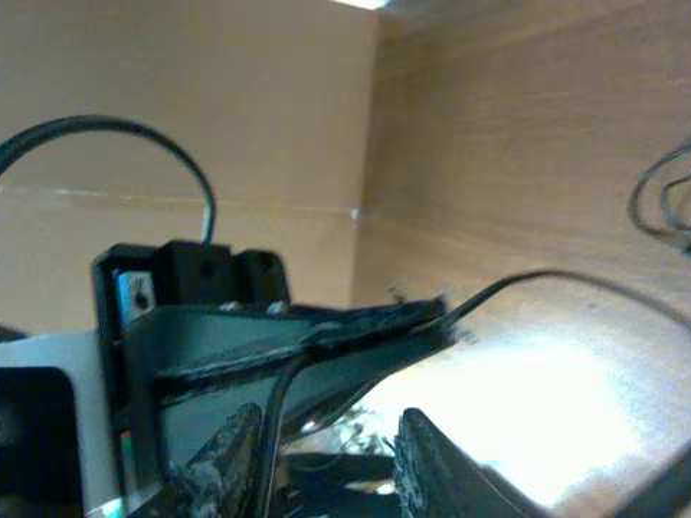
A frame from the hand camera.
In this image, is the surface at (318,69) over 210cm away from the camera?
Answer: No.
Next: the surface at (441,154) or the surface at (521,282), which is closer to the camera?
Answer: surface at (521,282)
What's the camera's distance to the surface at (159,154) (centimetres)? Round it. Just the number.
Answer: 84
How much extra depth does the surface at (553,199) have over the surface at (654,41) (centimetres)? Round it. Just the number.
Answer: 11
